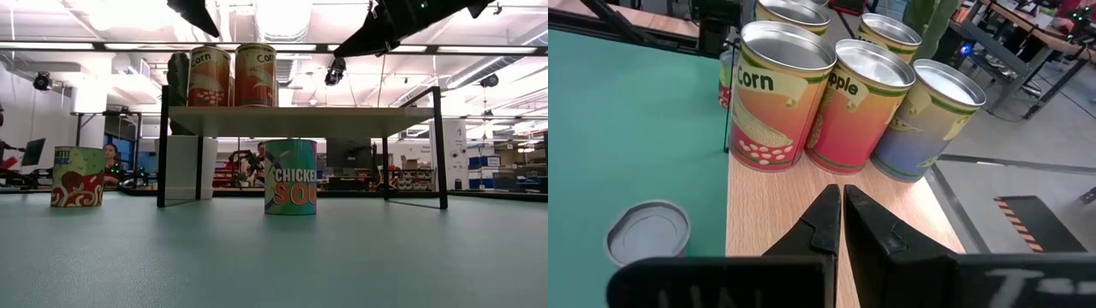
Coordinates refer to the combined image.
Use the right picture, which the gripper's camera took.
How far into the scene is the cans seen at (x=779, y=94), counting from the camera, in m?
approx. 0.184 m

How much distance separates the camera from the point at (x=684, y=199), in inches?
approx. 13.7 in

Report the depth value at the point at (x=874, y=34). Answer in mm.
approx. 269 mm

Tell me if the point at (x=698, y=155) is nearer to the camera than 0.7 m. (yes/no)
yes

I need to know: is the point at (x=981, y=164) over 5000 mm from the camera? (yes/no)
no

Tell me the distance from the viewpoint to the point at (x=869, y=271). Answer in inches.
approx. 2.8 in

